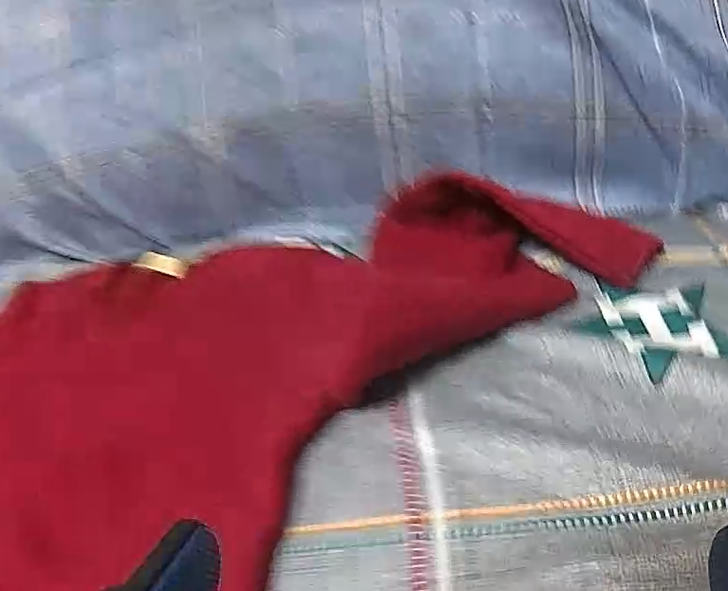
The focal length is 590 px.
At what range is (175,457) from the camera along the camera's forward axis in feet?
0.99

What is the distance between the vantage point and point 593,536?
21.8 cm

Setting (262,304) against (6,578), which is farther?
(262,304)

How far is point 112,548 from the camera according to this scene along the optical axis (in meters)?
0.27

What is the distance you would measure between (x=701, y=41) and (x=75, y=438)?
20.68 inches

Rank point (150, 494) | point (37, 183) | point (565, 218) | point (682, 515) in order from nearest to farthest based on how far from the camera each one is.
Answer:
1. point (682, 515)
2. point (150, 494)
3. point (565, 218)
4. point (37, 183)

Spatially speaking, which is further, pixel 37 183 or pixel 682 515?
pixel 37 183

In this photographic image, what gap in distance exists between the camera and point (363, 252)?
45.4cm

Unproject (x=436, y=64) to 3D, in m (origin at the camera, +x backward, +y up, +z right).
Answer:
(-0.410, 0.172, 0.048)

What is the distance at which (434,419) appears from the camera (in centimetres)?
28.9

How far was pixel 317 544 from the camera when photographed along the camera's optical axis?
251 mm

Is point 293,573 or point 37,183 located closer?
point 293,573

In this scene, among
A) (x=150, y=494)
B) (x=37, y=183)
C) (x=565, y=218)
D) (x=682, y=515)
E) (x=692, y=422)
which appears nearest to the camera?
(x=682, y=515)

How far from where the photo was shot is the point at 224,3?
0.43 m

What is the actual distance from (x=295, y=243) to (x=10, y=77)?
0.35m

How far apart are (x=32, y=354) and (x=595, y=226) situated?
1.425 feet

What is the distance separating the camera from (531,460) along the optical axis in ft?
0.84

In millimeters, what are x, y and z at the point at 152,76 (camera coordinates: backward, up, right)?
(-456, 188, -186)

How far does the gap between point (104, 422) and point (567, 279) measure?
11.94 inches

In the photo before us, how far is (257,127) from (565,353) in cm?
29.8

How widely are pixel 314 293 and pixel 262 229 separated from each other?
5.38 inches

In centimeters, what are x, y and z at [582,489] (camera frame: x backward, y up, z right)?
(-23.7, -8.6, 9.6)

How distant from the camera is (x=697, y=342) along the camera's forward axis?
28.9 centimetres
